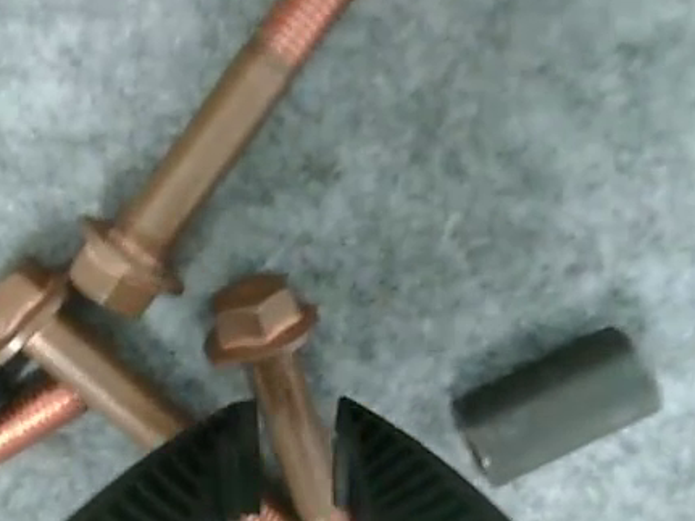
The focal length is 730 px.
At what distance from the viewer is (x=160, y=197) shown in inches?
4.57

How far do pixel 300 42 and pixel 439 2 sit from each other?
27 millimetres

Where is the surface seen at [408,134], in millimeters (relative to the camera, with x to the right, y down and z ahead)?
(11, -22, 131)

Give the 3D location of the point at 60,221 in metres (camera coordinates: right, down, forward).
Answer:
(-0.050, -0.007, 0.126)

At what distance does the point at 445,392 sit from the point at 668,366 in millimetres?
46

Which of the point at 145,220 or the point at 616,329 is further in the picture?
the point at 616,329

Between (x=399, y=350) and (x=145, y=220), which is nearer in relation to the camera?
(x=145, y=220)

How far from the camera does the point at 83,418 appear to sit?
135 millimetres

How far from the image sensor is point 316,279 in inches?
5.32

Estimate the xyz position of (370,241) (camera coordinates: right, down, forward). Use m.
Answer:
(0.004, -0.004, 0.135)

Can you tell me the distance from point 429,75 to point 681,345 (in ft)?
0.246

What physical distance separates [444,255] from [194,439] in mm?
57

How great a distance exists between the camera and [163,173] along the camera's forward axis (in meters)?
0.117

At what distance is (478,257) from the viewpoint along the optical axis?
0.139m

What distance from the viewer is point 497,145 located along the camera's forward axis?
134 mm

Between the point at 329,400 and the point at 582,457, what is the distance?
2.19 inches

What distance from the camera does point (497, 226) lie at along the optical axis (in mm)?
138

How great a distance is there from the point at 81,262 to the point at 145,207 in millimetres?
13

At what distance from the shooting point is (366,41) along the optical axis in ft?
0.415

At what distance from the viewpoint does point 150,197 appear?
11.6 cm
